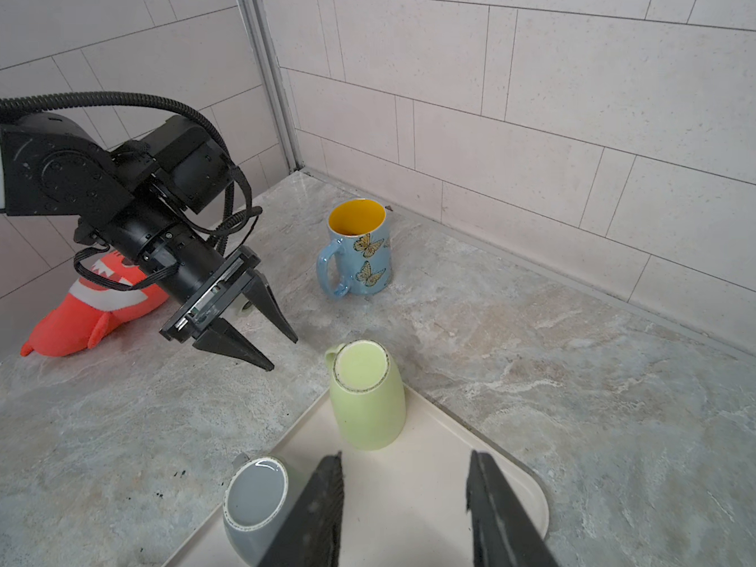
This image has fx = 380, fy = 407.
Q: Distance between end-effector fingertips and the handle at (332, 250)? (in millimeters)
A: It's 443 millimeters.
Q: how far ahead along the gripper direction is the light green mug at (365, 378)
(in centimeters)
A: That'd be 22.0 centimeters.
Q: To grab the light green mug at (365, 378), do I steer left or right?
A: Left, judging by the image.
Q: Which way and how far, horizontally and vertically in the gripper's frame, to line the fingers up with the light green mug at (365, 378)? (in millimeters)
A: The gripper should go 35 millimeters left and 175 millimeters down.
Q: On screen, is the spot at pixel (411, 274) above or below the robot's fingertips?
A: In the frame, the spot at pixel (411, 274) is above the robot's fingertips.
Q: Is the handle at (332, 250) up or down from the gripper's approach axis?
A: In the gripper frame, pointing straight at the handle at (332, 250) requires the gripper to move down.
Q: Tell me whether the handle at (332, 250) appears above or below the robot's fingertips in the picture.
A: In the picture, the handle at (332, 250) is above the robot's fingertips.
